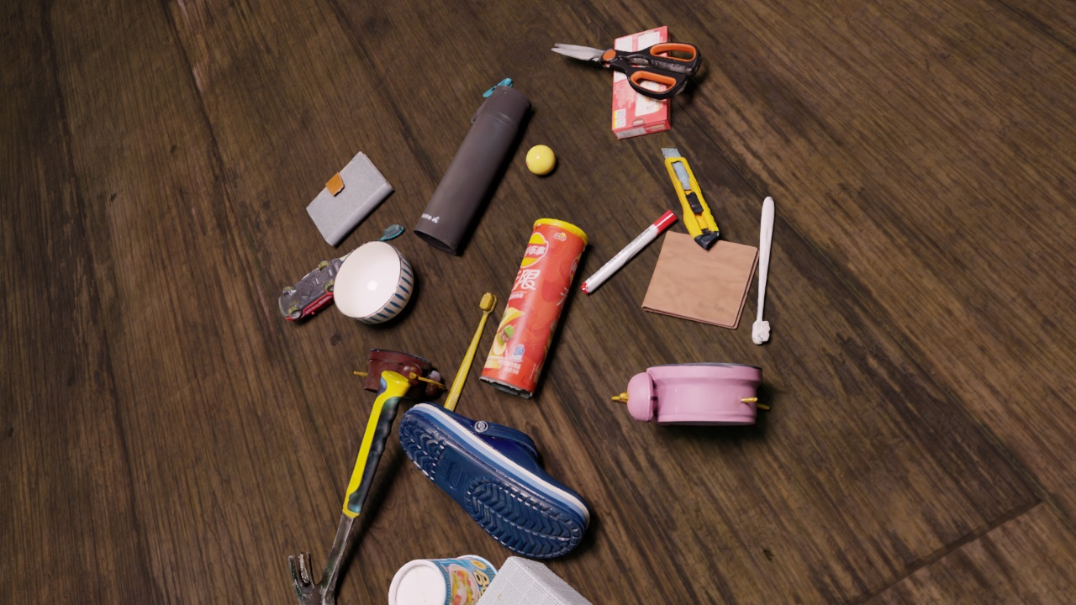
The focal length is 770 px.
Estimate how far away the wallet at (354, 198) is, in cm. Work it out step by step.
Opposite edges: (317, 229), (378, 169)
Real span across the line of sight ≈ 13.4 cm
Span in pixels = √((378 − 317)² + (229 − 169)²) = 86 px
Distance from the camera = focal length × real span / span in pixels = 770 × 13.4 / 86 = 120.0 cm
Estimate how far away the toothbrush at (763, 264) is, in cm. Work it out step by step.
Opposite edges: (766, 197), (760, 345)
Real span across the line of sight ≈ 16.7 cm
Span in pixels = √((766 − 760)² + (345 − 197)²) = 148 px
Distance from the camera = focal length × real span / span in pixels = 770 × 16.7 / 148 = 86.9 cm
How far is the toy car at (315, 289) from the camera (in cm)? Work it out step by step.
Opposite edges: (278, 304), (344, 258)
Real span across the line of sight ≈ 12.0 cm
Span in pixels = √((344 − 278)² + (304 − 258)²) = 80 px
Distance from the camera = focal length × real span / span in pixels = 770 × 12.0 / 80 = 115.5 cm
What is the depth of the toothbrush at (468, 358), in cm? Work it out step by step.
Opposite edges: (492, 293), (446, 409)
Real span across the line of sight ≈ 16.1 cm
Span in pixels = √((492 − 446)² + (409 − 293)²) = 125 px
Distance from the camera = focal length × real span / span in pixels = 770 × 16.1 / 125 = 99.2 cm
